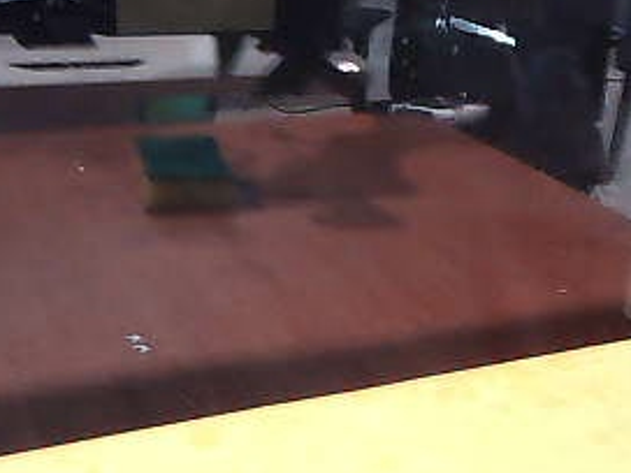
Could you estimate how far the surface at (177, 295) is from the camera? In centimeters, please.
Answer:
approx. 68.7cm
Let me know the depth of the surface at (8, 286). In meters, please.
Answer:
approx. 0.684m
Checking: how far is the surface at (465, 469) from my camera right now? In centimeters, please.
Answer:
approx. 52.0cm
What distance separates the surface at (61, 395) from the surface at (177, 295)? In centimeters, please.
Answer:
approx. 14.2cm
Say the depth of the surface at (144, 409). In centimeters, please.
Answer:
approx. 55.8cm
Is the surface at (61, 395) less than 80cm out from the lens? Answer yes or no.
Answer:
yes
